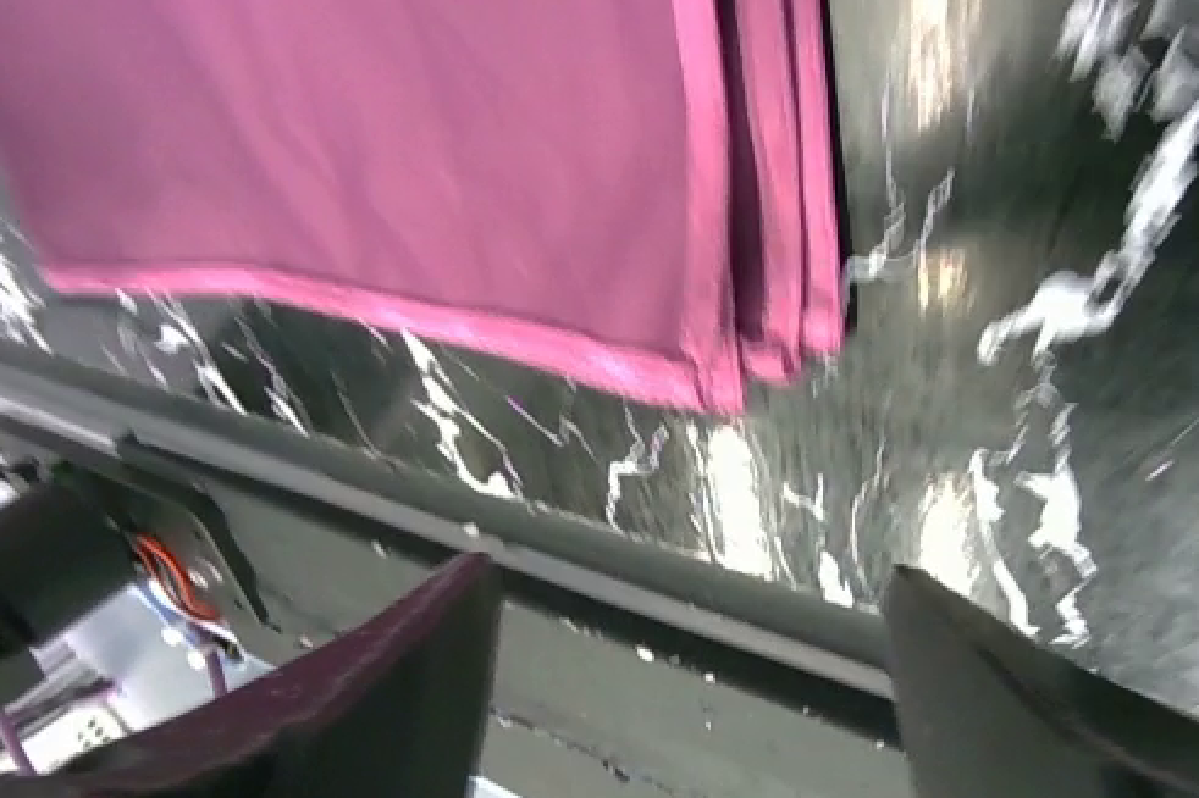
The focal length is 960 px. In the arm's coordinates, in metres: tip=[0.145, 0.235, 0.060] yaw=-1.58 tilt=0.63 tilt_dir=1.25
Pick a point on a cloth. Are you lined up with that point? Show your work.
Cloth: pixel (501, 111)
Going straight down, the gripper lands at: (840, 420)
Error right in the picture ≈ -0.072 m
Error up in the picture ≈ 0.047 m
Picture right, in the arm's axes = (cos(yaw), sin(yaw)) = (cos(-1.58), sin(-1.58)) = (-0.009, -1.000)
Picture up, in the arm's axes = (-sin(yaw), cos(yaw)) = (1.000, -0.009)
Move = error right × picture right + error up × picture up = -0.072 × (-0.009, -1.000) + 0.047 × (1.000, -0.009) = (0.048, 0.072) m
Target = tip + move = (0.145, 0.235) + (0.048, 0.072) = (0.193, 0.307) m
Distance to move = √(0.048² + 0.072²) = 0.087 m
Lined up (within 0.02 m)? 0.087 ≥ 0.02, so no
